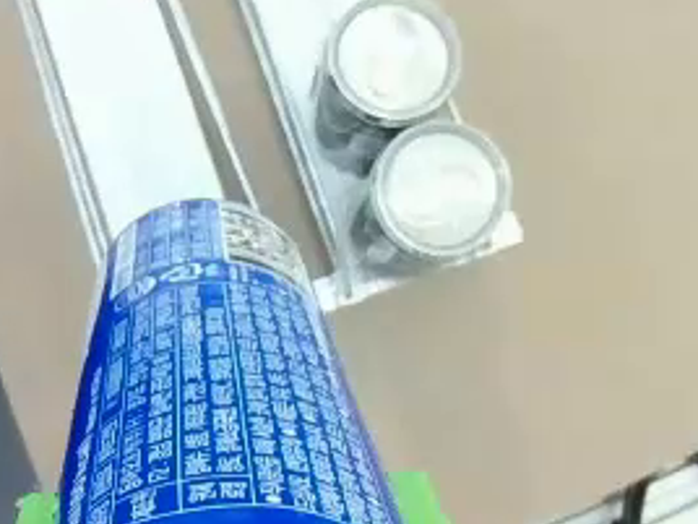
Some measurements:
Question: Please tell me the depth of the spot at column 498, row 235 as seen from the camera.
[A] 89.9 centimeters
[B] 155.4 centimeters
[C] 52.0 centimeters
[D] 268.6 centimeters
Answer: C

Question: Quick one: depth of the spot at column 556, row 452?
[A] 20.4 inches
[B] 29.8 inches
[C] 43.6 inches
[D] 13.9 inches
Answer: A

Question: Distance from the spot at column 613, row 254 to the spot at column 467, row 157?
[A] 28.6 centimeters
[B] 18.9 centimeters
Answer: B

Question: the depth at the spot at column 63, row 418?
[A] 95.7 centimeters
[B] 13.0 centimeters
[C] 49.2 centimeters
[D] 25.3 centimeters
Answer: C

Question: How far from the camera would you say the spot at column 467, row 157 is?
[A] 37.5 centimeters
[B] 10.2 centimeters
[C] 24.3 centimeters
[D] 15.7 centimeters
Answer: A

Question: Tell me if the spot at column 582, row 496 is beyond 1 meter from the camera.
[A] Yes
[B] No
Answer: B

